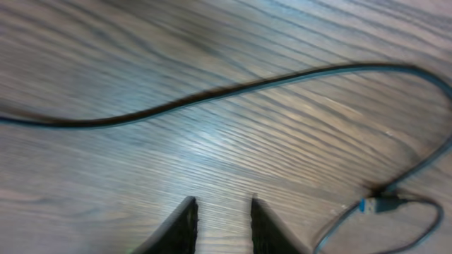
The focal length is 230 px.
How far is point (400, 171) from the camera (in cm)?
18.4
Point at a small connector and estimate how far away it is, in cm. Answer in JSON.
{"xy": [383, 204], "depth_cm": 19.6}
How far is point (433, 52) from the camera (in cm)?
12.3
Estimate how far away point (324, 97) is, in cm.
13.7
